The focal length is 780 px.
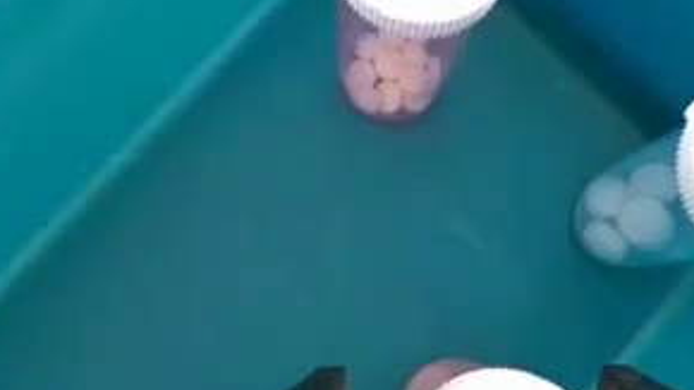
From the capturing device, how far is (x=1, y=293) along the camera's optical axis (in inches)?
6.38

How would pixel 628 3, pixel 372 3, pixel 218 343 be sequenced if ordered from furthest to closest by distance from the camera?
pixel 218 343
pixel 628 3
pixel 372 3

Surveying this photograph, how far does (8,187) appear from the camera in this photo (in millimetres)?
143

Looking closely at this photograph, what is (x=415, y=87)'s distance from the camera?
15.5 centimetres

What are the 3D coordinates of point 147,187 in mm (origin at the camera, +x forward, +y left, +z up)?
(166, 42, 1)

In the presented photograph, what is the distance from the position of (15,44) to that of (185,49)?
0.156 feet

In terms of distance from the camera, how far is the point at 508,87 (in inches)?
6.71

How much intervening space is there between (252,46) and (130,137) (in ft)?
0.106

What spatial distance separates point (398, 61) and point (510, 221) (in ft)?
0.147

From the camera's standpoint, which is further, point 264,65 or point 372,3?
point 264,65

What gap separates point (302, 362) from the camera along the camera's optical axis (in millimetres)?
161

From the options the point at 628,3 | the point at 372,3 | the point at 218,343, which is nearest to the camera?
the point at 372,3

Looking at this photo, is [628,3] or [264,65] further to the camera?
[264,65]

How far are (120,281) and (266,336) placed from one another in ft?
0.106

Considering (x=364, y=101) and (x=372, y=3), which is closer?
(x=372, y=3)

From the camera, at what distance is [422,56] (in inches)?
5.44

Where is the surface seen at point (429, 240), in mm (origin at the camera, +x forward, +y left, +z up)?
(165, -18, -10)

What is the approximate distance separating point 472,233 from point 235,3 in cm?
6.8

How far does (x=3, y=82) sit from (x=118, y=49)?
0.96 inches

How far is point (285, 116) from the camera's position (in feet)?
0.556

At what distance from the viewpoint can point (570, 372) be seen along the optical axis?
161mm

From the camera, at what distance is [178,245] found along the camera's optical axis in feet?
0.540

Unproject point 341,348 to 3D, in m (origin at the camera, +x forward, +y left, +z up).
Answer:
(0.162, 0.001, -0.032)
